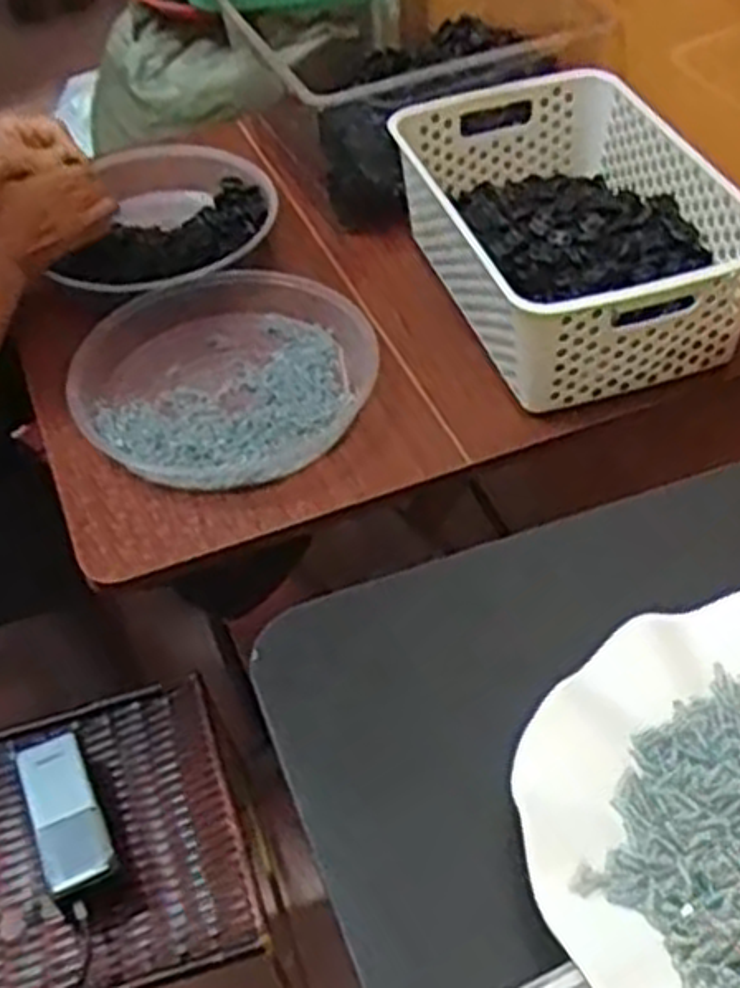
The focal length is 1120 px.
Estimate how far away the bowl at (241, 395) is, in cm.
87.1
